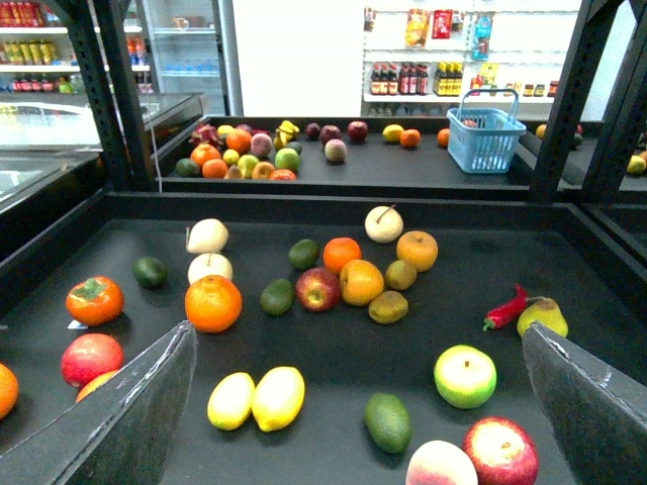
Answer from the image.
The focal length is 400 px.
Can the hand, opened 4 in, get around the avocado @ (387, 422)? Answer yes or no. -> Yes
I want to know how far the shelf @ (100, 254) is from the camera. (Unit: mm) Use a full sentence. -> Measured from the camera, the shelf @ (100, 254) is 901 mm away.
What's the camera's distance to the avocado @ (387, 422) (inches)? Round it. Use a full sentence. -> The distance from the camera to the avocado @ (387, 422) is 20 in.
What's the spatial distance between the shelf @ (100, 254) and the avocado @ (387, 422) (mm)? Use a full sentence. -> The 3D distance between the shelf @ (100, 254) and the avocado @ (387, 422) comes to 737 mm.
